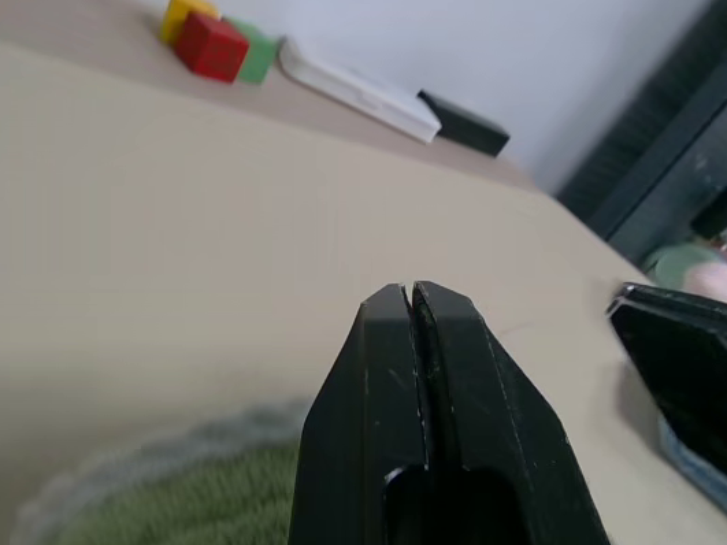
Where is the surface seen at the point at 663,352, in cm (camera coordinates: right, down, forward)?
(6.2, 1.7, 11.1)

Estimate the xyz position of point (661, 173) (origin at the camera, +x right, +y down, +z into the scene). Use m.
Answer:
(0.604, -0.201, 1.077)

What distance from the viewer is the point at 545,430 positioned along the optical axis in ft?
0.21

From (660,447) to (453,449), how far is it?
0.34m

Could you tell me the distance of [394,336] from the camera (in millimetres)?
75

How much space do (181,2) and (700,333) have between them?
1.495ft

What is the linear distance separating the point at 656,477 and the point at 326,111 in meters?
0.42

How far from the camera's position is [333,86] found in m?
0.57

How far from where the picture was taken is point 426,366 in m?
0.07

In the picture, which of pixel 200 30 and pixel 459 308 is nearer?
pixel 459 308

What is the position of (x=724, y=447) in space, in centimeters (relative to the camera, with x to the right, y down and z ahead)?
(7.3, 3.5, 10.9)

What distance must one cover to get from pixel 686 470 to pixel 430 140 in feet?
1.46

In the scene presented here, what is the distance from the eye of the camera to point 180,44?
434 mm

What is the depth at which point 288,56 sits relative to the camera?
22.05 inches

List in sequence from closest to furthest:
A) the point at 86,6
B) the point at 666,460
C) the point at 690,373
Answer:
the point at 690,373, the point at 666,460, the point at 86,6

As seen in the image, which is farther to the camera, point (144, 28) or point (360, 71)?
point (360, 71)

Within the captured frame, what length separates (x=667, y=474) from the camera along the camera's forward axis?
0.31 meters

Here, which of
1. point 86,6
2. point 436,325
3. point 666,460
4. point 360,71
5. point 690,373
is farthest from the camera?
point 360,71

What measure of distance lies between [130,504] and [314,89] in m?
0.52

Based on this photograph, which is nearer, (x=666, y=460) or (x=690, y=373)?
(x=690, y=373)

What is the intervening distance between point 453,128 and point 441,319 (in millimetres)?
686

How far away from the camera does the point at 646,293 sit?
11.2 cm

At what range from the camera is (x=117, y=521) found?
108 mm
